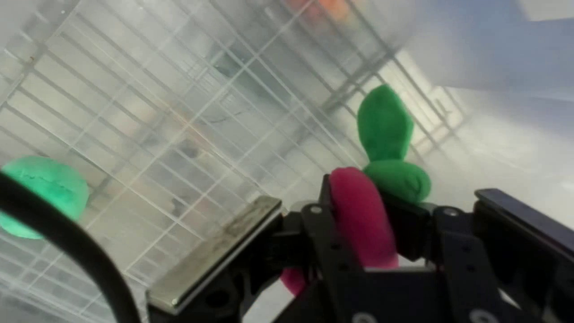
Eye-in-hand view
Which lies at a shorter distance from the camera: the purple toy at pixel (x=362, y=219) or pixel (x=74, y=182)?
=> purple toy at pixel (x=362, y=219)
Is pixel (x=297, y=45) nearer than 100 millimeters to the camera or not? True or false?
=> False
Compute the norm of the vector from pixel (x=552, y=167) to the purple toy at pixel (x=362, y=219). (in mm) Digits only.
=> 378
